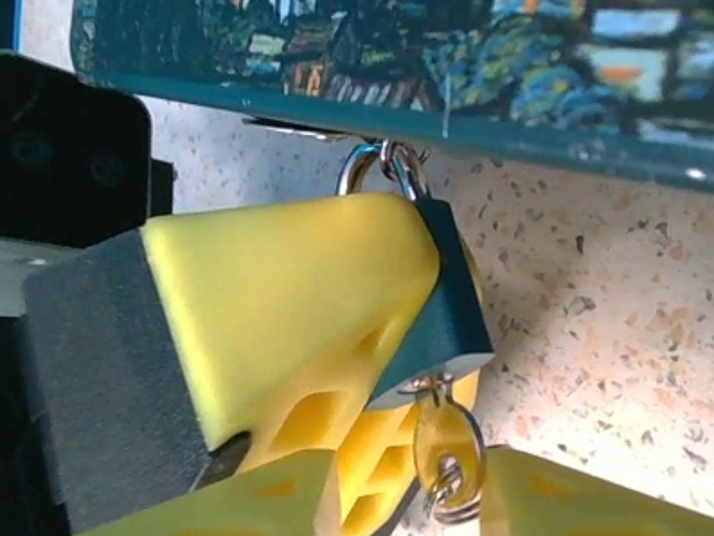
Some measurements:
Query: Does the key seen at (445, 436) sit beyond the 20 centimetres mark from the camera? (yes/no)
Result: no
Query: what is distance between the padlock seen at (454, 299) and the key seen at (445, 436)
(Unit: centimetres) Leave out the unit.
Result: 2.0
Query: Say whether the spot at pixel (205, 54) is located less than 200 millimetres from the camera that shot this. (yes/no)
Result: yes
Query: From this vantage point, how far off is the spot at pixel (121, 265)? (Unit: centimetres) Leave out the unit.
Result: 10.0
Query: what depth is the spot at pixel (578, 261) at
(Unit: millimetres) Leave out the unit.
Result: 137
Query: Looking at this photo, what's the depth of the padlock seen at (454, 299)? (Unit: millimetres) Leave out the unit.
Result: 106
